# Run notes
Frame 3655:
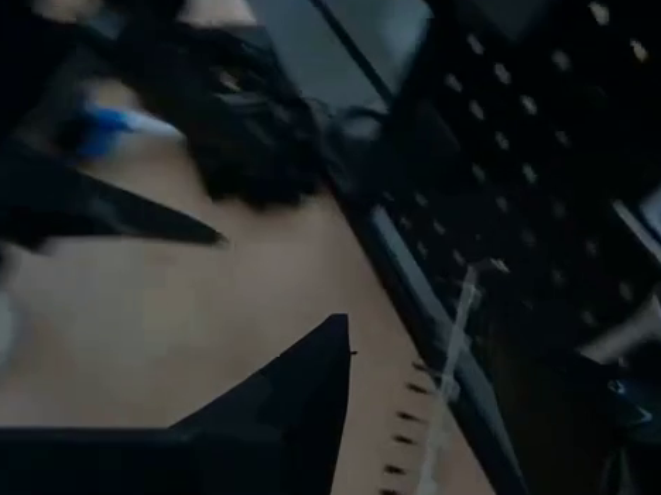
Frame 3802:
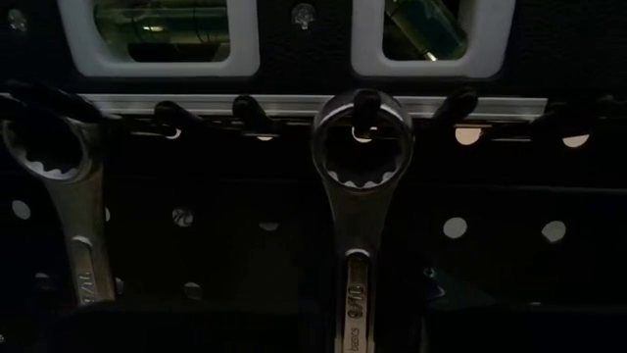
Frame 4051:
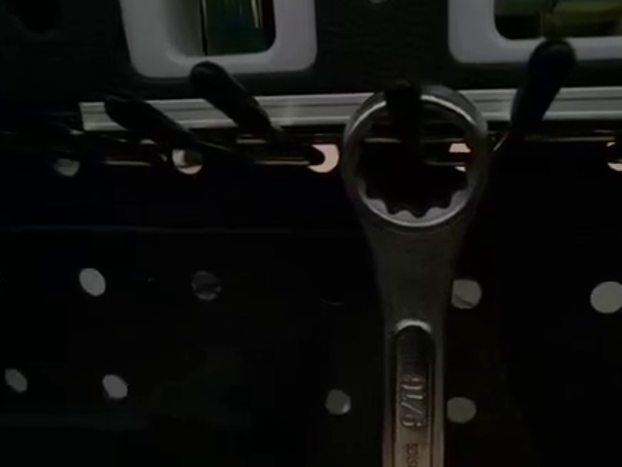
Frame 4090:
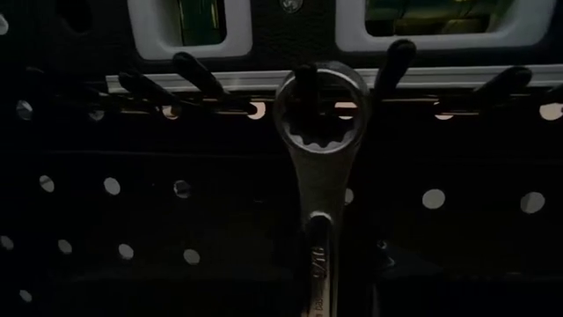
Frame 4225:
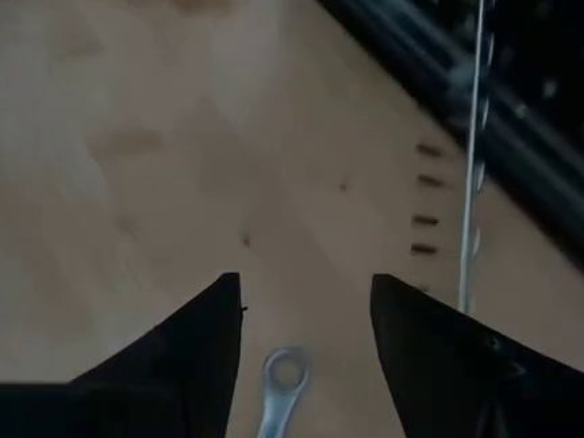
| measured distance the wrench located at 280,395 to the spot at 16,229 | 170 mm |
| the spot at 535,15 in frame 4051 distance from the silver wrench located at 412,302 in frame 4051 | 48 mm |
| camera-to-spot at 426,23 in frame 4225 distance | 308 mm |
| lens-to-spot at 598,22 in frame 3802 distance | 65 mm |
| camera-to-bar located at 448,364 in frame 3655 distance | 389 mm |
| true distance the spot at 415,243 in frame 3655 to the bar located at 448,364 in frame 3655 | 112 mm |
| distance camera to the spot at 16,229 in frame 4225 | 234 mm |
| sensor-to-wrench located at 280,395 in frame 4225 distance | 215 mm |
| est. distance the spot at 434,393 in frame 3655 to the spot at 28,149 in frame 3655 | 334 mm |
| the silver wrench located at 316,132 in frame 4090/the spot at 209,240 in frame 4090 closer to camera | the silver wrench located at 316,132 in frame 4090 |
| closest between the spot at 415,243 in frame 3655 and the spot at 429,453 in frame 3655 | the spot at 429,453 in frame 3655 |
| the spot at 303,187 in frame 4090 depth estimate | 75 mm |
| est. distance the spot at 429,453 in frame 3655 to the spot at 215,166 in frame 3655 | 321 mm |
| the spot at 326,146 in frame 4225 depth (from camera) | 292 mm |
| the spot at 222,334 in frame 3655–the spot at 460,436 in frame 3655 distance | 215 mm |
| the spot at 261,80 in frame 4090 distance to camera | 72 mm |
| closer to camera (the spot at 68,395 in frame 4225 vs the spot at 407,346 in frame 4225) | the spot at 68,395 in frame 4225 |
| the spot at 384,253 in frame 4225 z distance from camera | 262 mm |
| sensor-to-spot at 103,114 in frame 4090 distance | 111 mm |
